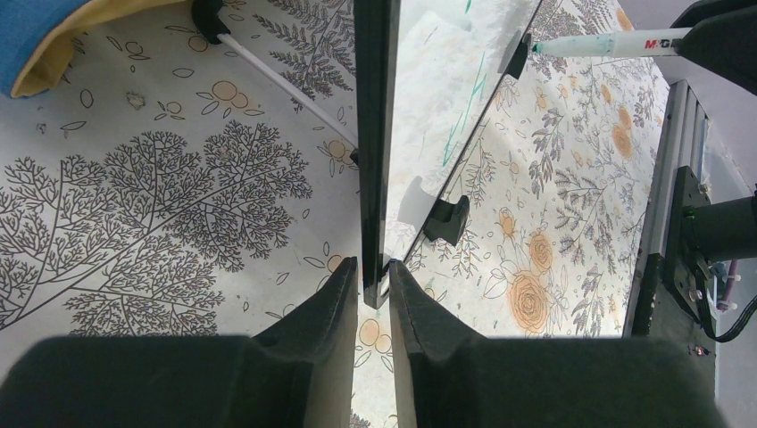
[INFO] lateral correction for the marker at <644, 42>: right
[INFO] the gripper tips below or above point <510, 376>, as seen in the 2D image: above
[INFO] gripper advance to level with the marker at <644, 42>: 6.8 centimeters
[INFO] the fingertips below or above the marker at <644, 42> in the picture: below
